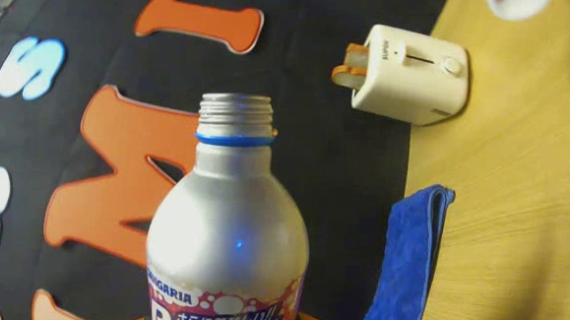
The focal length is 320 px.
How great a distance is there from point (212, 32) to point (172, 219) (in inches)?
23.20

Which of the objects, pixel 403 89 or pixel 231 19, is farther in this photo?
pixel 231 19

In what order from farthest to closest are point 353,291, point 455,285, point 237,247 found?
1. point 353,291
2. point 455,285
3. point 237,247

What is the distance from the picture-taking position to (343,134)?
59.4 centimetres

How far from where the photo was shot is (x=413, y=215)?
0.427 m

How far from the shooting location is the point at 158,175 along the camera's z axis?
0.495 meters

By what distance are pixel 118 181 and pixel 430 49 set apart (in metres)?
0.546

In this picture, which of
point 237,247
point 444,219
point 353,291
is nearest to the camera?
point 237,247

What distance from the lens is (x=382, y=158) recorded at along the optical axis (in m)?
0.587

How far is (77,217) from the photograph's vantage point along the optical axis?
459 mm

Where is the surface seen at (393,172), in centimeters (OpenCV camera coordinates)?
(21.0, 2.4, 58.1)

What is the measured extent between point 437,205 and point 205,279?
0.390 metres

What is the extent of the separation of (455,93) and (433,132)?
12.9cm

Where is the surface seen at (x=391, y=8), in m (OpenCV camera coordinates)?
(0.229, -0.341, 0.540)

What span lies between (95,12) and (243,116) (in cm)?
74.6

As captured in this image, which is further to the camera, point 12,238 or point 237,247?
point 12,238

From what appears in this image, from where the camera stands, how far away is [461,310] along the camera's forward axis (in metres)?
0.253

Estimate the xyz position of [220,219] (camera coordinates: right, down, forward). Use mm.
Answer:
(-19, 20, 89)

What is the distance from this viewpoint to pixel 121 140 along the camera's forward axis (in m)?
0.508

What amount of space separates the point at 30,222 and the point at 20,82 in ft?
1.269

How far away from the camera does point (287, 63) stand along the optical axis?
58.9cm

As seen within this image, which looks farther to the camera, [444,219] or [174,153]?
[174,153]

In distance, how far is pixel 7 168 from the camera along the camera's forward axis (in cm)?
46.8
